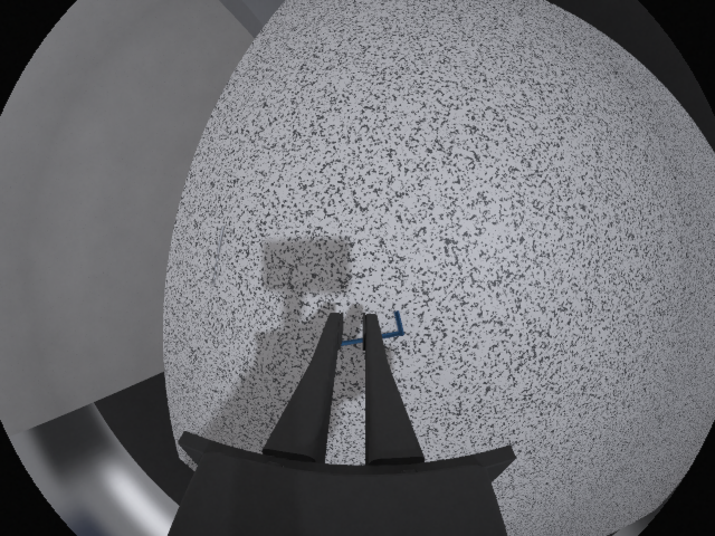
Lining up with the hex key — what's the left/right and up/down move for the gripper? I need it in cm. 2.4 centimetres to the right, 2.8 centimetres down
Lining up with the drill bit — what's the left/right and up/down move for the gripper? I need it in cm. 13.4 centimetres to the left, 2.4 centimetres up
Lining up with the spot at pixel column 293, row 115 — what's the left/right and up/down move for the gripper? I need it in cm. 5.8 centimetres to the left, 14.9 centimetres up
Lining up with the spot at pixel column 315, row 255 — what's the left/right and up/down move for the gripper? I need it in cm. 3.1 centimetres to the left, 2.5 centimetres up
Lining up with the spot at pixel column 286, row 74 — what's the left/right and up/down move for the gripper? I need it in cm. 7.3 centimetres to the left, 20.6 centimetres up
At what distance from the camera does the drill bit appear? I need it in cm. 20.7 centimetres
